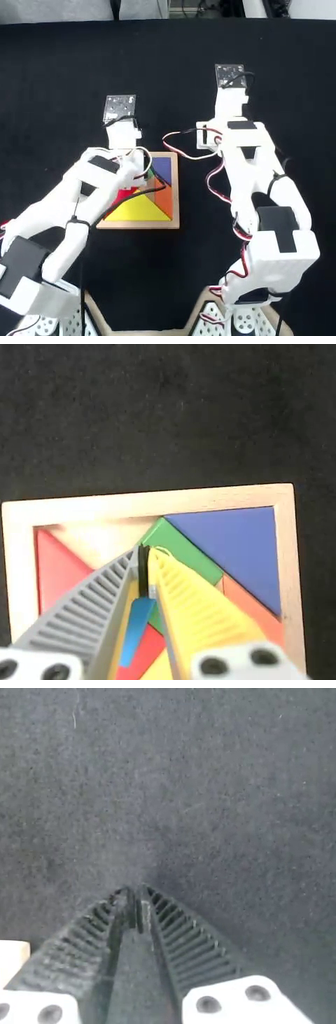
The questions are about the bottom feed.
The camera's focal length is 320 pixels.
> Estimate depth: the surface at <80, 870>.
Roughly 14.0 centimeters
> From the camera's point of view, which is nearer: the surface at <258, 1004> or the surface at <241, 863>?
The surface at <258, 1004>
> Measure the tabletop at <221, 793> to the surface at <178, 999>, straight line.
Roughly 8.8 centimeters
